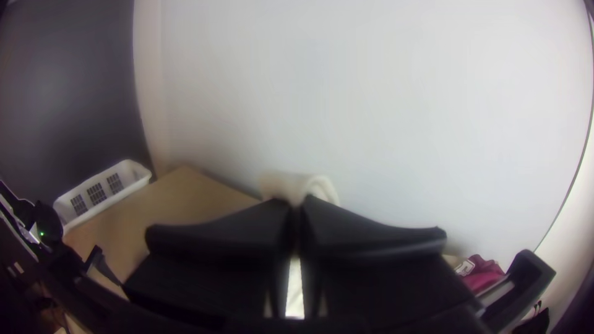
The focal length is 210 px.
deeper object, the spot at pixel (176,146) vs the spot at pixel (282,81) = The spot at pixel (176,146)
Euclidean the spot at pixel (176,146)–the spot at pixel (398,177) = 43.9 inches
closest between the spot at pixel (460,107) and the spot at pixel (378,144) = The spot at pixel (460,107)
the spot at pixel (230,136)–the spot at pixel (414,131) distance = 25.0 inches
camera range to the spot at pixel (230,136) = 31.1 inches
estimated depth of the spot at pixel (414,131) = 18.4 inches
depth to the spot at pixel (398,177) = 20.8 inches
